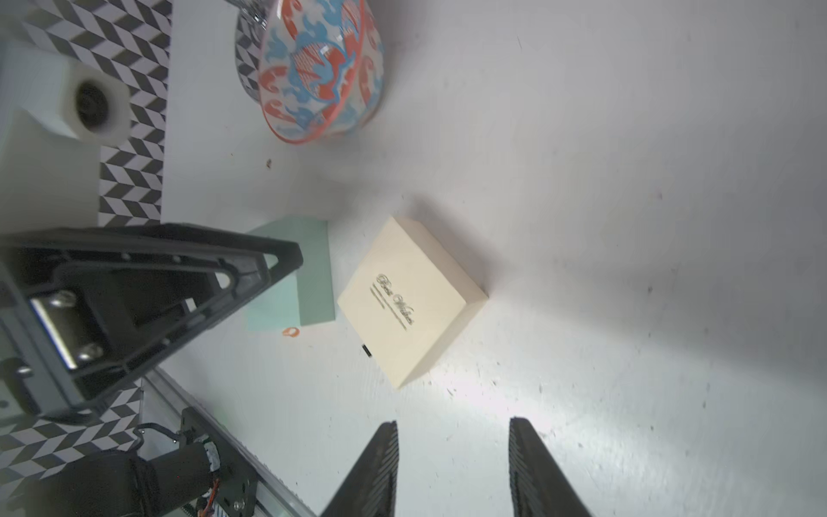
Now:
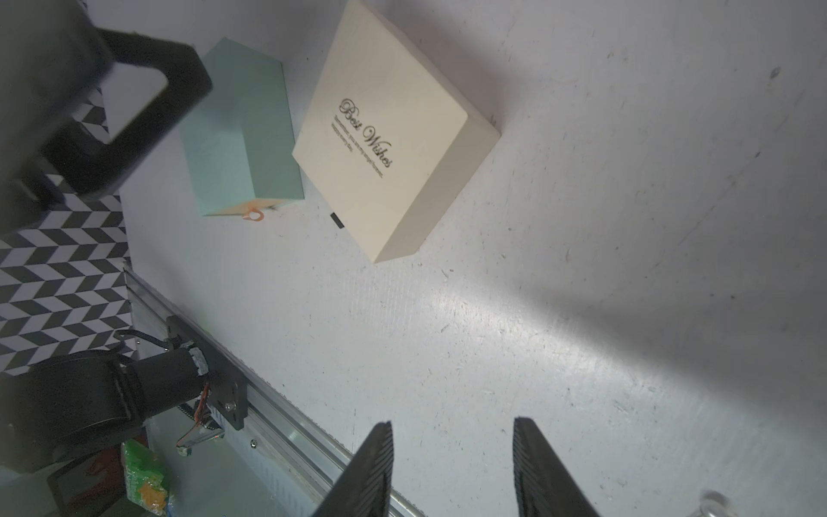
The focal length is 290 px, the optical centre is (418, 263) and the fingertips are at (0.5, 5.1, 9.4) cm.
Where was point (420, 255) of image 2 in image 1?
[429, 375]
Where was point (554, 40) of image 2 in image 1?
[521, 245]
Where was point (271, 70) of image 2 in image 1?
[318, 227]
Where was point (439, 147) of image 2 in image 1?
[447, 318]
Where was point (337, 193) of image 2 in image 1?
[370, 334]
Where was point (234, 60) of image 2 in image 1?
[294, 227]
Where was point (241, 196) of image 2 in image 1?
[288, 323]
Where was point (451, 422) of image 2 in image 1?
out of view
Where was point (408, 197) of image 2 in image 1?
[425, 346]
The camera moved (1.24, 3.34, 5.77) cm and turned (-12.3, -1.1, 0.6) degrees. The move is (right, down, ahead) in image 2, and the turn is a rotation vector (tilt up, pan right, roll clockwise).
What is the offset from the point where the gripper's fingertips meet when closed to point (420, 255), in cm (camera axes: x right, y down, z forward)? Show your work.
Same point in image 1: (429, 375)
Lens distortion: small, but non-square pixels can throw off triangulation
Estimated depth ~ 16.4 cm
Right of the camera = (x - centre x) * depth / focal length = (420 - 418) * 16.4 / 290 = 0.1 cm
Down from the camera = (y - centre y) * depth / focal length = (255 - 263) * 16.4 / 290 = -0.5 cm
From the fingertips = (right, down, depth) - fingertips = (0.1, -0.5, 16.4) - (0.5, 5.1, 9.4) = (-0.4, -5.6, 7.0) cm
Between the fingers? no
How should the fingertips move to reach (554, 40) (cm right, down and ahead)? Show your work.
Same point in image 1: (521, 245)
Lens distortion: small, but non-square pixels can throw off triangulation
Estimated depth ~ 11.5 cm
Right of the camera ~ 5.4 cm
Down from the camera ~ -8.3 cm
From the fingertips = (right, down, depth) - fingertips = (5.4, -8.3, 11.5) - (0.5, 5.1, 9.4) = (4.9, -13.4, 2.1) cm
Between the fingers? no
